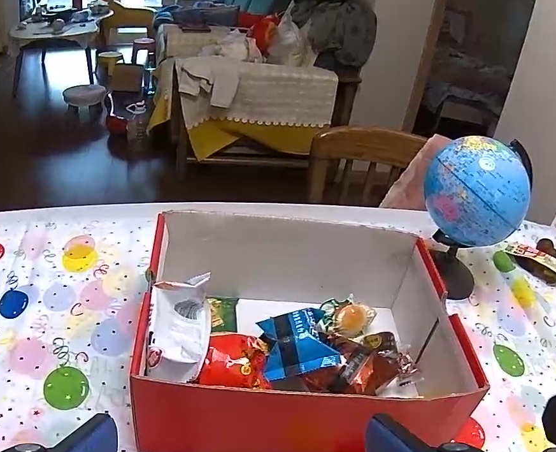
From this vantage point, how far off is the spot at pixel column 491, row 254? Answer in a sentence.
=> The depth is 26.6 inches.
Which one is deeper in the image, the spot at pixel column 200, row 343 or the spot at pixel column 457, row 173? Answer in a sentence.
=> The spot at pixel column 457, row 173 sits farther back.
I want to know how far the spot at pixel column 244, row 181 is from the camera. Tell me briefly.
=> Depth: 90.7 inches.
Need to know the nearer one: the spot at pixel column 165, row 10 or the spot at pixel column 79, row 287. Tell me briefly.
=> The spot at pixel column 79, row 287.
